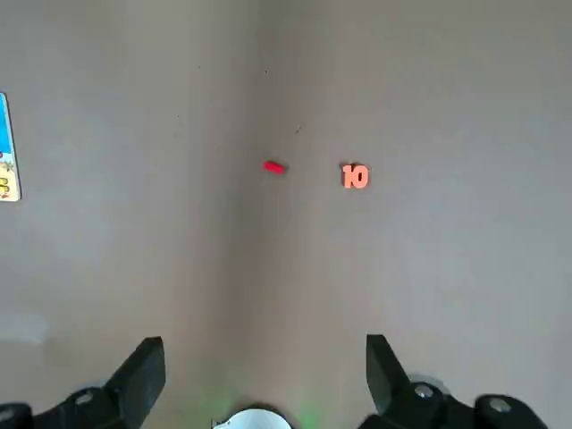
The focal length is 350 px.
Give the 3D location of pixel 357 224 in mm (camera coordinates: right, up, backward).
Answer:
(121, -15, -592)

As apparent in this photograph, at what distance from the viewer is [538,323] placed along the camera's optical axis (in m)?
0.631

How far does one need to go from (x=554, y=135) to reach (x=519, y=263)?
0.219 metres

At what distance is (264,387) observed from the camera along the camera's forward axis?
0.690m

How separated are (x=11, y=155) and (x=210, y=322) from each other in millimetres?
444

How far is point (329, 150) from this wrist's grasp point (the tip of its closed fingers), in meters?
0.441

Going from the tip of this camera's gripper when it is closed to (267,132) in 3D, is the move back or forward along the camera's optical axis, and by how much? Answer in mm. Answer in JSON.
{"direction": "forward", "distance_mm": 399}

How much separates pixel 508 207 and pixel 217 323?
21.76 inches

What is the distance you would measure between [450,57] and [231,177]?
38.5 centimetres

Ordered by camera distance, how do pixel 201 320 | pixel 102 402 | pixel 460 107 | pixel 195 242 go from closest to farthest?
pixel 102 402, pixel 460 107, pixel 195 242, pixel 201 320

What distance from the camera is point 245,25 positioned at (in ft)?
1.681

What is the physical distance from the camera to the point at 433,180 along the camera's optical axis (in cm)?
56.6

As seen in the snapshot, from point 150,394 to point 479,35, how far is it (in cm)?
60.4

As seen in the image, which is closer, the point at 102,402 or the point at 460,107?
the point at 102,402

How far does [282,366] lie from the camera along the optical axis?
67.5 cm

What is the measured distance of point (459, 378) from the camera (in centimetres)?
66.9

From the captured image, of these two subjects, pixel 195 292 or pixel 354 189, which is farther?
pixel 195 292

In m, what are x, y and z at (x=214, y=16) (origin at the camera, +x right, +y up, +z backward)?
(-0.109, 0.297, -0.510)

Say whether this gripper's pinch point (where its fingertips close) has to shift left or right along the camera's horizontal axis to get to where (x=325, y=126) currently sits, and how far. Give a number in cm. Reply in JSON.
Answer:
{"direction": "right", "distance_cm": 7.0}

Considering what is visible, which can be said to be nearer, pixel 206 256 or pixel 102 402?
pixel 102 402

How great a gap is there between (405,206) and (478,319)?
0.265 m

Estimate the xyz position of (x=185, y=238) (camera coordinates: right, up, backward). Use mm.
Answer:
(-179, -39, -608)

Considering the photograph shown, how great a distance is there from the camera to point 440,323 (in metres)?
0.638

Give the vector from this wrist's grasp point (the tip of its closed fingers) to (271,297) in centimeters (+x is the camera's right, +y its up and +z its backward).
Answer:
(-2.1, -9.4, -47.9)

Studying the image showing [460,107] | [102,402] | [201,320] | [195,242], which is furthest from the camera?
[201,320]

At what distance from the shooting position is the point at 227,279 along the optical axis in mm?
628

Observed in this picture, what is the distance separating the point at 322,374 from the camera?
2.219ft
